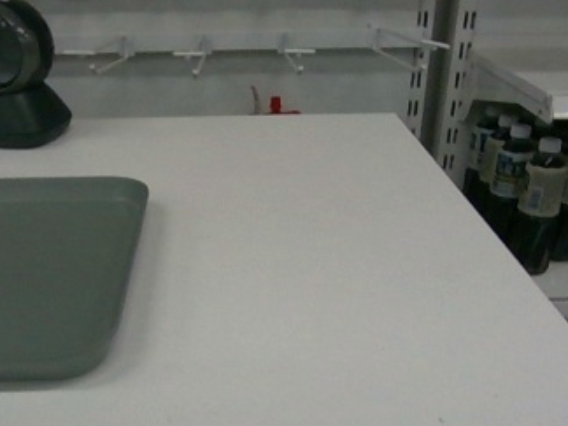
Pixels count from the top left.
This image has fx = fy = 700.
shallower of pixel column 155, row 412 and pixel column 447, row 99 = pixel column 155, row 412
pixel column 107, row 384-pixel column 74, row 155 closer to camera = pixel column 107, row 384
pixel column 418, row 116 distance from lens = 1.304 meters
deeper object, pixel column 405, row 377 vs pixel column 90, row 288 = pixel column 90, row 288
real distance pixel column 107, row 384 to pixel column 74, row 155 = 0.380 meters
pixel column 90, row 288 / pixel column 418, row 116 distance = 0.972 meters
